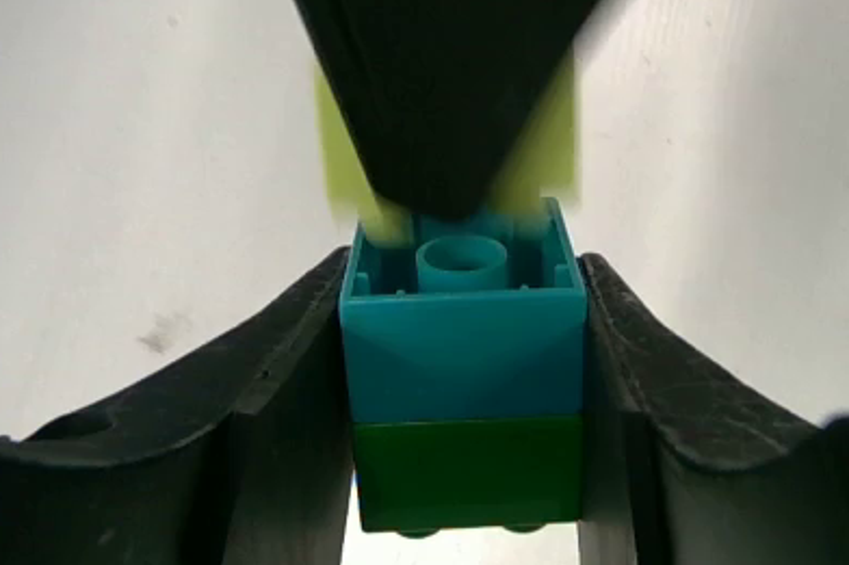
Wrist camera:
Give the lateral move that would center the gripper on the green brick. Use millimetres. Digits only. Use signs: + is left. -5
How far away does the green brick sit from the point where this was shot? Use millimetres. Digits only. 117
